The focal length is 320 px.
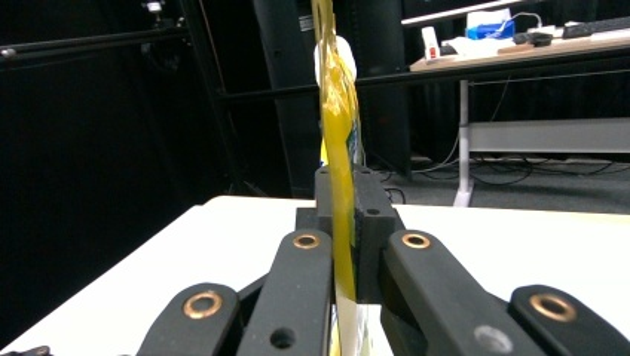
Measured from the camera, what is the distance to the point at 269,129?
155.2 centimetres

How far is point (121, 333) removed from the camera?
383 mm

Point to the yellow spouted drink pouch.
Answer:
(338, 149)

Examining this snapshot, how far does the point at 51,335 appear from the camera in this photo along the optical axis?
0.402 meters

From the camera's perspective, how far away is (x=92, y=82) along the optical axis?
1.068 metres

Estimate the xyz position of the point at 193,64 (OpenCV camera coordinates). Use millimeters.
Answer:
(-546, -514, 1458)

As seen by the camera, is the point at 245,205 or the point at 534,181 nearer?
the point at 245,205

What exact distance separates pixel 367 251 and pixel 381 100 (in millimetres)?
1779

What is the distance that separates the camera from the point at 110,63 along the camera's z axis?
1.123 meters

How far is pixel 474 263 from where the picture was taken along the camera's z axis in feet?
1.209

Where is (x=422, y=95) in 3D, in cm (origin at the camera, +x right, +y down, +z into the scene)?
(63.4, -48.1, 188.9)

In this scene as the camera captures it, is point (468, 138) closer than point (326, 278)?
No

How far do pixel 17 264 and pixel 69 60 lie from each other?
0.622m

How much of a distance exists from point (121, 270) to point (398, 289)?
55.3cm

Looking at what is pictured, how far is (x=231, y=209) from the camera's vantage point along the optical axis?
618 millimetres

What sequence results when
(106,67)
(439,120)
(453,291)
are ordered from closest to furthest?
(453,291)
(106,67)
(439,120)

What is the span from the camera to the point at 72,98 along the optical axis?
1009 mm

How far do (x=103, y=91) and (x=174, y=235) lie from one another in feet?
2.675
